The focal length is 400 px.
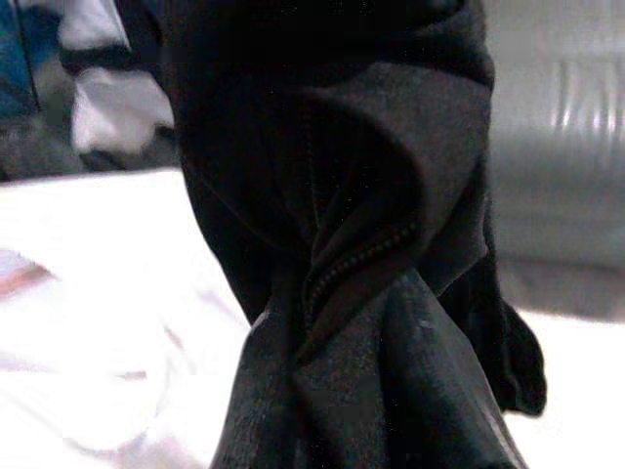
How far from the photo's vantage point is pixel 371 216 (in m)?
0.061

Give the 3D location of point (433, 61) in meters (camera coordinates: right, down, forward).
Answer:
(0.018, -0.027, 0.061)

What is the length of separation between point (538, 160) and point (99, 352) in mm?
540

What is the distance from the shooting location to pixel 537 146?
51.4 centimetres

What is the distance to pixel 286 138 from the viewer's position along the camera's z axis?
0.070 meters

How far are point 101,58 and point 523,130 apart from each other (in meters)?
0.517

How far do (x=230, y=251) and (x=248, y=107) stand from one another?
38 millimetres

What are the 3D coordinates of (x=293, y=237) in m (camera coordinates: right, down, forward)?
(-0.005, 0.001, 0.082)

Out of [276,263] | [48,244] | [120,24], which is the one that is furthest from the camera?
[120,24]

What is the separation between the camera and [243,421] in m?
0.051

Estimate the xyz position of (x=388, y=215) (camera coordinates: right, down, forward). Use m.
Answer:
(0.011, -0.003, 0.060)

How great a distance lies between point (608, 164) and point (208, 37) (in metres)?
0.572

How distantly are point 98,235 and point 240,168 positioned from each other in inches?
8.40

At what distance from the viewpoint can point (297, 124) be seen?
0.067 meters

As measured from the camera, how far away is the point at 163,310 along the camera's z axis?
30.1 cm

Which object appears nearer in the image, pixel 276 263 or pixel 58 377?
pixel 276 263

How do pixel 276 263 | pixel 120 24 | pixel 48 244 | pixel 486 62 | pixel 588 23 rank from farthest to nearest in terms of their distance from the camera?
pixel 588 23 > pixel 120 24 > pixel 48 244 > pixel 276 263 > pixel 486 62

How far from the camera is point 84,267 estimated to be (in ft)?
0.846

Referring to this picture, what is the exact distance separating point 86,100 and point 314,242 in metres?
0.475

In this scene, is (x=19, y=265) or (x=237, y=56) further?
(x=19, y=265)

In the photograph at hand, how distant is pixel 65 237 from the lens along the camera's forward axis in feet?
0.794

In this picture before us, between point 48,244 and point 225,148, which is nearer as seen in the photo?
point 225,148

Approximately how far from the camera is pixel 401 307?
0.205 feet
